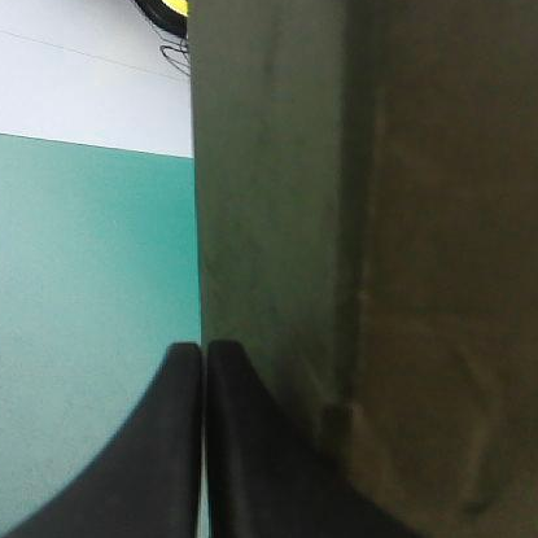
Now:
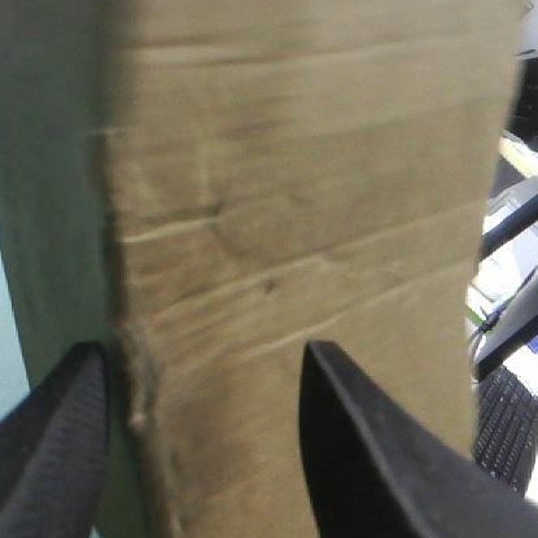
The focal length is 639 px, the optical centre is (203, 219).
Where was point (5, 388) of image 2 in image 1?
[44, 434]
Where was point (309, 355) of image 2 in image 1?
on the gripper
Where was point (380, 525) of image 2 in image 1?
on the gripper
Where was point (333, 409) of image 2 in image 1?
on the gripper
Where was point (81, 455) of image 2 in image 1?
on the gripper
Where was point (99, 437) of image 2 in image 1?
on the gripper
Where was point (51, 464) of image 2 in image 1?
on the gripper
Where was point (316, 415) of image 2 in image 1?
on the gripper
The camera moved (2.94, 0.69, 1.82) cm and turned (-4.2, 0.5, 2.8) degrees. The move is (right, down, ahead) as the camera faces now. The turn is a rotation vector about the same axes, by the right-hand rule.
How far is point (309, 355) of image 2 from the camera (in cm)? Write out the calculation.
In image 1: it moves with the camera, so can't triangulate
Depth by eye ≈ 11.0 cm
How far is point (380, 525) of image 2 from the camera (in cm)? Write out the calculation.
In image 1: it moves with the camera, so can't triangulate
Depth by eye ≈ 7.4 cm
